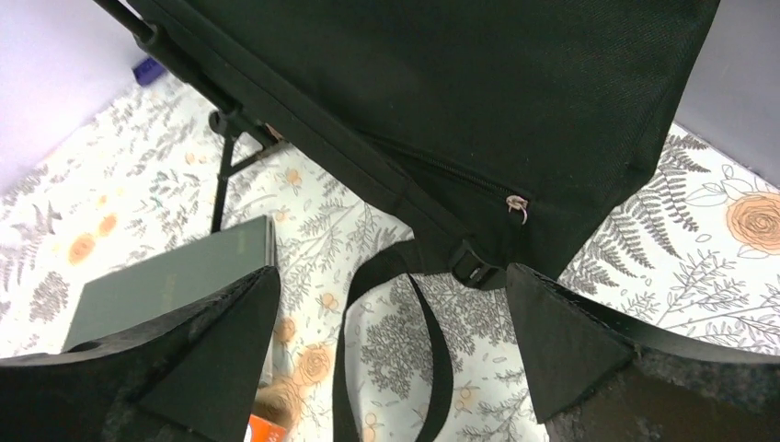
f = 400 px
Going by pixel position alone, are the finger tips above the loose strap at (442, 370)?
Yes
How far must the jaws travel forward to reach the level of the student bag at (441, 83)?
4.6 inches
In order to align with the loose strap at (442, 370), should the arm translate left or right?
Right
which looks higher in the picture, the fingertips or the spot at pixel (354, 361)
The fingertips
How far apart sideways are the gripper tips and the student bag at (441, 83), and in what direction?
Right: 1.1 inches
